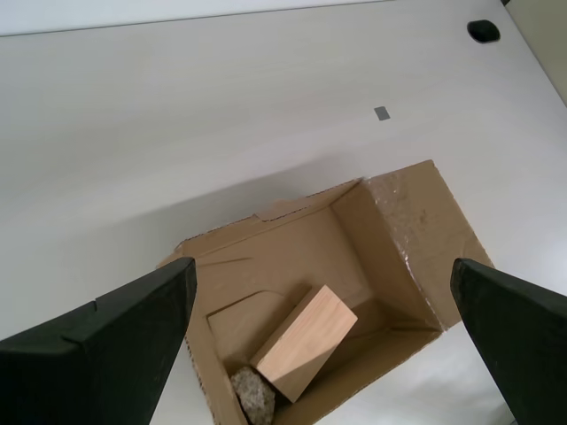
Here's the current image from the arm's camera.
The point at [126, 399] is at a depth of 7 cm.
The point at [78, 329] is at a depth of 6 cm.
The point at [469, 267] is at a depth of 10 cm.
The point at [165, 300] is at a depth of 8 cm.
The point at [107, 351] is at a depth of 6 cm.
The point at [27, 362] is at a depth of 5 cm.
